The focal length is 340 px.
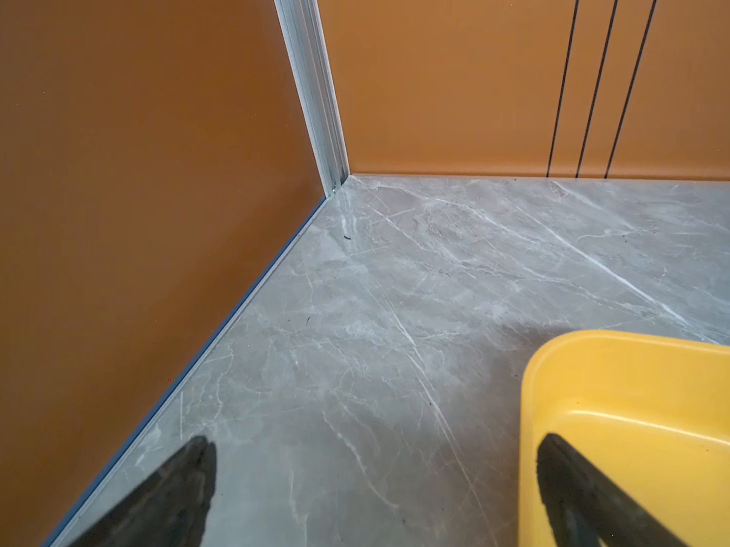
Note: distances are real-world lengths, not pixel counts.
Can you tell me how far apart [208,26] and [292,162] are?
17.5 cm

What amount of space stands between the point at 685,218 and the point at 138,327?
21.65 inches

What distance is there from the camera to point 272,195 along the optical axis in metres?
0.451

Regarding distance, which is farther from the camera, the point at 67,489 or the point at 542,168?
the point at 542,168

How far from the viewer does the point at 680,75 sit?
360 mm

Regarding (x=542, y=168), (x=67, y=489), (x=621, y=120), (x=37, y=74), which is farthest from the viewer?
(x=542, y=168)

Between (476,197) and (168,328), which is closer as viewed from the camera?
(168,328)

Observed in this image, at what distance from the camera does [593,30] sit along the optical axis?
0.364m

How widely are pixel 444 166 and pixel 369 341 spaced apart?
0.337m

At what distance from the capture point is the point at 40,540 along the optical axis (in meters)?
0.256

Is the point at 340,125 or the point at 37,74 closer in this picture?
the point at 37,74

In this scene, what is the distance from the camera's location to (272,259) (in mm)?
427

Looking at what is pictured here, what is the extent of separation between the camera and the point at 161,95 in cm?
31.0

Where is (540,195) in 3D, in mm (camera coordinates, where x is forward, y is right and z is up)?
(415, 223, 93)

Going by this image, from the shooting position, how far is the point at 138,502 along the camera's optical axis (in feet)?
0.236

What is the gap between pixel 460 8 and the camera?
398mm

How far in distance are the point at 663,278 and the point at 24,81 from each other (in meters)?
0.511

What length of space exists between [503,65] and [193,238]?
419 millimetres

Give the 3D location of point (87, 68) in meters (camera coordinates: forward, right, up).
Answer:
(0.257, -0.208, 0.145)

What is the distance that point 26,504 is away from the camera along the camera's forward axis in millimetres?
250

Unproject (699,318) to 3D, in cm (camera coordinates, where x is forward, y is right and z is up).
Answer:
(25.8, 26.7, -3.3)

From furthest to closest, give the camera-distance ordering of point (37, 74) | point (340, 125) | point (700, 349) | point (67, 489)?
point (340, 125)
point (67, 489)
point (37, 74)
point (700, 349)

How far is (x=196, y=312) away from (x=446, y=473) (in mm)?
279
